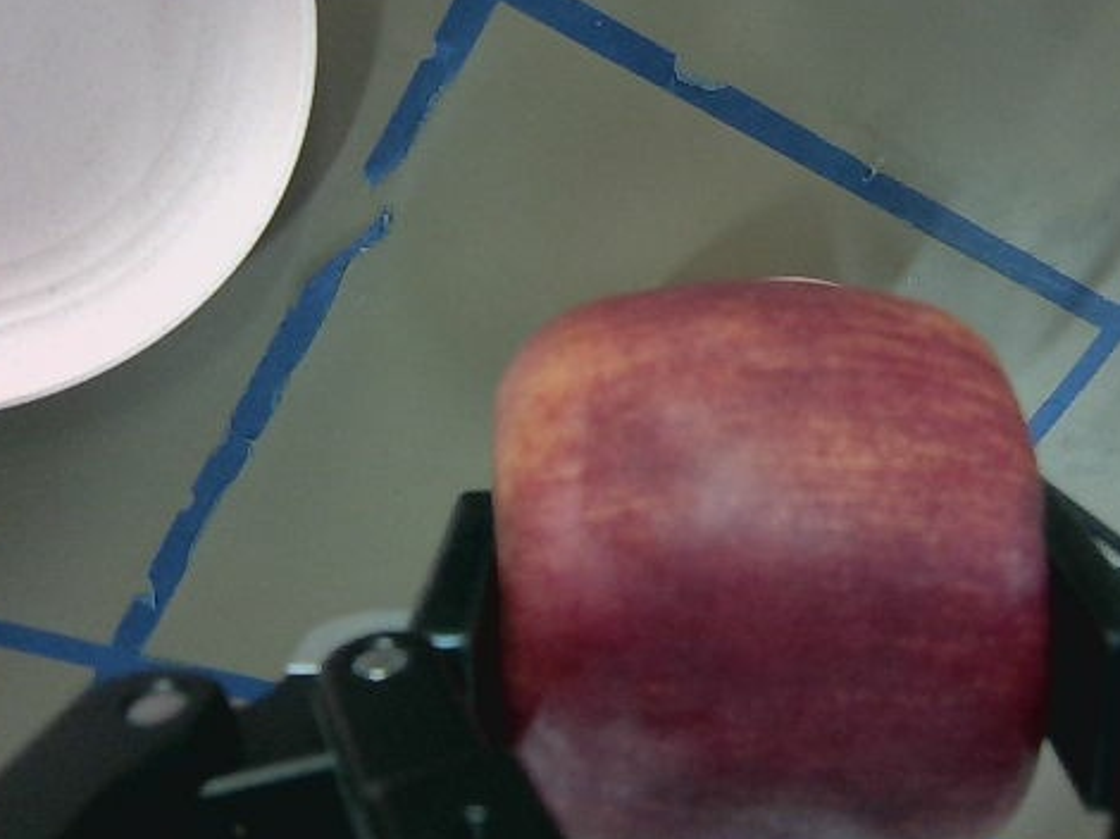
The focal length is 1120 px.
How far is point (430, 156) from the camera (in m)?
0.294
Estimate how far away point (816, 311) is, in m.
0.146
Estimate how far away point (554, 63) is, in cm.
29.2
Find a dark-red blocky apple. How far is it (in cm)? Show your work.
Location: (775, 561)
Edge pixels: (501, 564), (1044, 564)
Span in the image = 1044 - 501 = 543 px
Real span ~ 6.3 cm
Distance = focal length * real span / span in the image = 1120 * 6.3 / 543 = 13.0 cm
